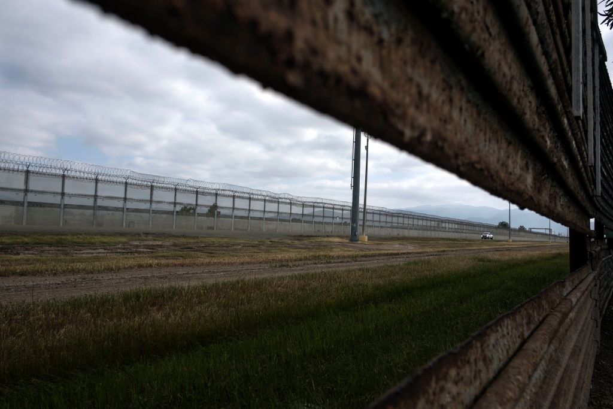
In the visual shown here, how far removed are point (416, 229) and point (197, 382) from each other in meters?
64.6

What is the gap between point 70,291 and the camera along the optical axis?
6344 millimetres

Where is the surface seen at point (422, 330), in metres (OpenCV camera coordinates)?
(1.37, 1.49, 4.61)

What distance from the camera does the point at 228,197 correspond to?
38531 millimetres

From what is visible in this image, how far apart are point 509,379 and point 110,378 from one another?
298cm

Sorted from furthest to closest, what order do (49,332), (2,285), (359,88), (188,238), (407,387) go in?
(188,238) → (2,285) → (49,332) → (407,387) → (359,88)

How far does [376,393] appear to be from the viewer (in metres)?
2.97

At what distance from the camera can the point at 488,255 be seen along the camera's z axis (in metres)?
18.1

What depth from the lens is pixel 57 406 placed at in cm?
265

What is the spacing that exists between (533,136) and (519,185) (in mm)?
176

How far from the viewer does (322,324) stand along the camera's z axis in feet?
15.2

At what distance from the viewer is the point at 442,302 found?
243 inches

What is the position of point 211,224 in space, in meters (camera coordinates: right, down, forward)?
(-9.13, 1.89, 37.31)

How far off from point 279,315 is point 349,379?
198 centimetres

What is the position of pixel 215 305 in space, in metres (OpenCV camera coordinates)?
(-1.22, 1.36, 5.26)

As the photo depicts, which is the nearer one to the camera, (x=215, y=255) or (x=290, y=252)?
(x=215, y=255)

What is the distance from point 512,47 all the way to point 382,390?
268 cm

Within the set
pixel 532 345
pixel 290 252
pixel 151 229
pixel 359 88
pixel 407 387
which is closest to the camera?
pixel 359 88

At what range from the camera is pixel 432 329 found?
15.2 feet

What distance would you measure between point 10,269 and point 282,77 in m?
9.76

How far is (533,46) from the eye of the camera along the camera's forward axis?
45.4 inches

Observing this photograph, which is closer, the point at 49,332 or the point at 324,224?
the point at 49,332

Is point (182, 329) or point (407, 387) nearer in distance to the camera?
point (407, 387)
